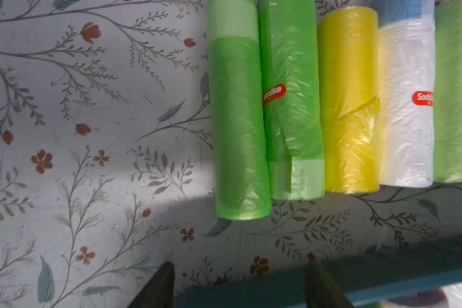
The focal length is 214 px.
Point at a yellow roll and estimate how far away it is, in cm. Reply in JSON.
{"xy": [349, 103], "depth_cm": 15.1}
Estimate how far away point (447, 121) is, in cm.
16.1
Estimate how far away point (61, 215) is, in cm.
17.1
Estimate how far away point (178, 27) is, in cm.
18.0
